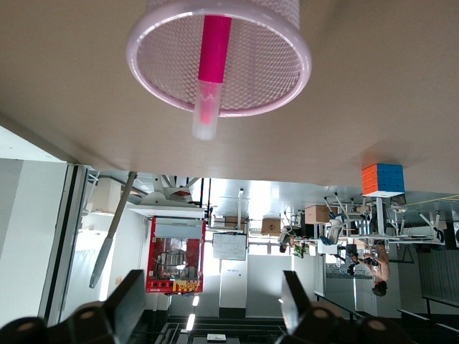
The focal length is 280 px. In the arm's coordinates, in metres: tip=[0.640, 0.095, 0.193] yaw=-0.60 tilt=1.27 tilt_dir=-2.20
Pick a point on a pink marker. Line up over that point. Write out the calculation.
Pink marker: at (209, 67)
Going straight down, the gripper lands at: (230, 4)
Gap right in the image ~ -0.006 m
Gap up in the image ~ 0.041 m, ignoring height (the point only appears below the landing spot because of the viewpoint)
Image right, in the arm's axes = (cos(yaw), sin(yaw)) = (cos(-0.60), sin(-0.60)) = (0.825, -0.565)
Image up, in the arm's axes = (-sin(yaw), cos(yaw)) = (0.565, 0.825)
Move = gap right * image right + gap up * image up = -0.006 * (0.825, -0.565) + 0.041 * (0.565, 0.825) = (0.018, 0.037) m
Goal = tip + move = (0.640, 0.095) + (0.018, 0.037) = (0.658, 0.132) m
Distance to move = sqrt(0.018**2 + 0.037**2) = 0.041 m
Lined up before the move (within 0.02 m)? 0.041 >= 0.02, so no
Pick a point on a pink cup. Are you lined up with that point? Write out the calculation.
Pink cup: at (155, 79)
Going straight down, the gripper lands at: (230, 4)
Gap right in the image ~ -0.035 m
Gap up in the image ~ 0.040 m, ignoring height (the point only appears below the landing spot because of the viewpoint)
Image right, in the arm's axes = (cos(yaw), sin(yaw)) = (cos(-0.60), sin(-0.60)) = (0.825, -0.565)
Image up, in the arm's axes = (-sin(yaw), cos(yaw)) = (0.565, 0.825)
Move = gap right * image right + gap up * image up = -0.035 * (0.825, -0.565) + 0.040 * (0.565, 0.825) = (-0.006, 0.053) m
Goal = tip + move = (0.640, 0.095) + (-0.006, 0.053) = (0.634, 0.148) m
Distance to move = sqrt((-0.006)**2 + 0.053**2) = 0.053 m
Lined up (within 0.02 m)? 0.053 >= 0.02, so no
